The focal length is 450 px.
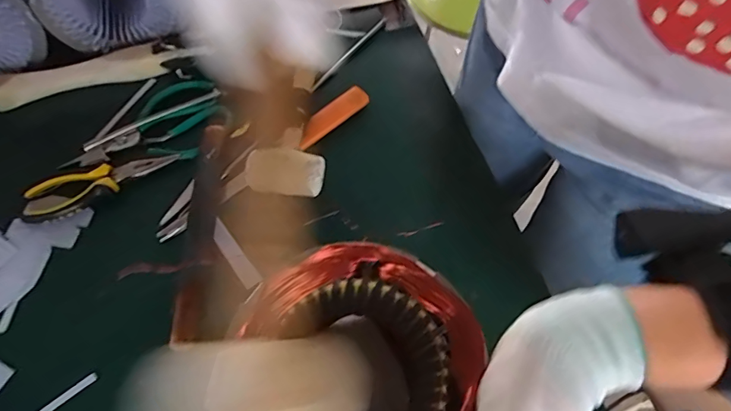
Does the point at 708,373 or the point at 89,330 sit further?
the point at 89,330

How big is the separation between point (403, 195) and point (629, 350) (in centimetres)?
38.9

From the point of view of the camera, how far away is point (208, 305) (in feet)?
1.336

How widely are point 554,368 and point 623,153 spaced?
0.223 metres

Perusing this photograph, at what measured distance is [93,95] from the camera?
1.820ft

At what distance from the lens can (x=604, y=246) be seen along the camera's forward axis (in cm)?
47.5

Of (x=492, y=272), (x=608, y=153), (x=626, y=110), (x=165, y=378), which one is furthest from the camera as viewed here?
(x=492, y=272)

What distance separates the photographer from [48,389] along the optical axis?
0.381m

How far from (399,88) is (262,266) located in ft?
0.913

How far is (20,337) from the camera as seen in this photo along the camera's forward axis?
399mm

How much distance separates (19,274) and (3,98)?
0.222m

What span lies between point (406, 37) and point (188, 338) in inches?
17.05

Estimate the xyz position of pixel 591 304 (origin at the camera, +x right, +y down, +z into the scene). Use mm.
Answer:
(123, 54, 245)

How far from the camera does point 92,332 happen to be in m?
0.408

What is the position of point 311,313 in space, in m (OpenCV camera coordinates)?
(-0.029, 0.058, 0.241)

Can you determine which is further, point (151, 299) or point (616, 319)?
point (151, 299)

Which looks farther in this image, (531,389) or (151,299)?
(151,299)

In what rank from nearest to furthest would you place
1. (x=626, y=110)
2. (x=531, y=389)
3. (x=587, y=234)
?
(x=531, y=389) < (x=626, y=110) < (x=587, y=234)

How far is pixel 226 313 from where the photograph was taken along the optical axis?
40.6cm

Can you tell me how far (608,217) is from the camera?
46.7cm

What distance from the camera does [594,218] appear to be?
482 mm

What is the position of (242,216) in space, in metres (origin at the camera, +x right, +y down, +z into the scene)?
(-0.125, 0.011, 0.455)

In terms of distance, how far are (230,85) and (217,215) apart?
171 millimetres
